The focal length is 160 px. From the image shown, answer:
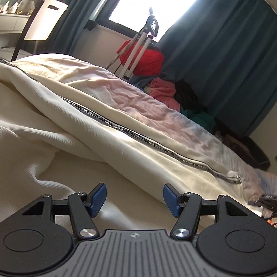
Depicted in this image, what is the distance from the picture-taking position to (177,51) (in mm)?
1382

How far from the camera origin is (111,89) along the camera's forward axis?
18.68 inches

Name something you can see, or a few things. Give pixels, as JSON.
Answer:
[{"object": "metal stand", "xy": [140, 47]}, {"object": "cream zip-up jacket", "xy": [53, 119]}, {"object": "black lettered zipper tape", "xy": [147, 140]}, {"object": "white chair", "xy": [46, 21]}]

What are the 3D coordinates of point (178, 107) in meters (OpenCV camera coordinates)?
(0.345, -0.271, 1.328)

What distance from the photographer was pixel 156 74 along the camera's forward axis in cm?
128.2

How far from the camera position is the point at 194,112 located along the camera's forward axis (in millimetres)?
1332

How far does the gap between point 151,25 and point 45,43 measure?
116.6 cm

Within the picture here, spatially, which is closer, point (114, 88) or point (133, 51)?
point (114, 88)

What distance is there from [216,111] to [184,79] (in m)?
0.52

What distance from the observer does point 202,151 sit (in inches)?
21.19

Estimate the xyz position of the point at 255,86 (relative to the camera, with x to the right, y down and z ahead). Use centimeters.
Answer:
(140.8, -65.7, 146.0)

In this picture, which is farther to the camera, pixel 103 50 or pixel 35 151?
pixel 103 50

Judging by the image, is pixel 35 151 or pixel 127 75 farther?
pixel 127 75

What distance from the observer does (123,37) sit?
1429 millimetres

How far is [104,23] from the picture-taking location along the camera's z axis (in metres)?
1.37

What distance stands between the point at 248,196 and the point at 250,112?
158.0 cm

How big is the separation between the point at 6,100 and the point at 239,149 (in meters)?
1.43

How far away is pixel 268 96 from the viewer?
4.845 feet
